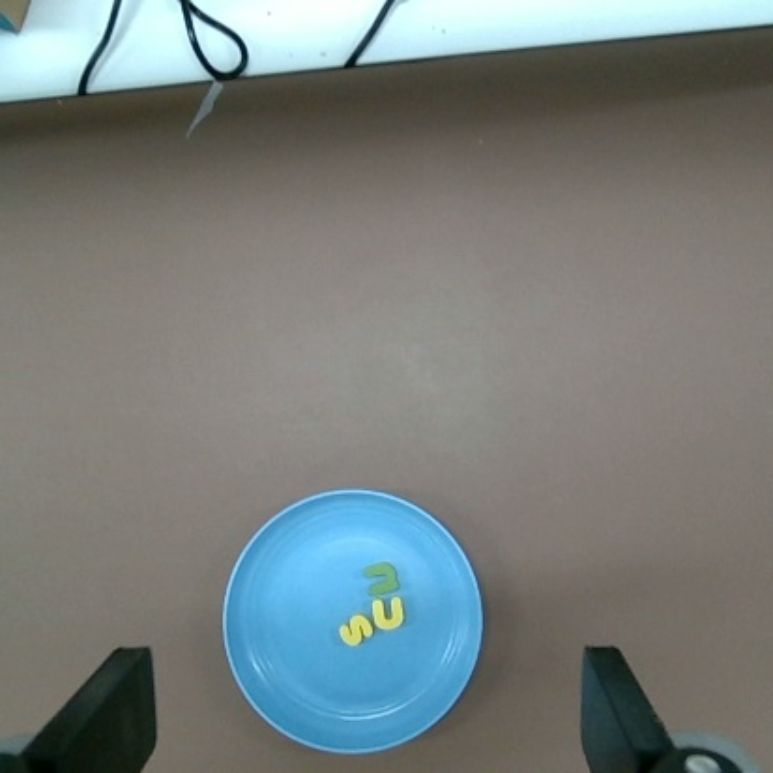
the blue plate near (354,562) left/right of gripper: left
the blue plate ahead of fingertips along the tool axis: 403 millimeters
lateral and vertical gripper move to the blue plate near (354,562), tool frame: 39 millimeters to the left, then 112 millimeters down
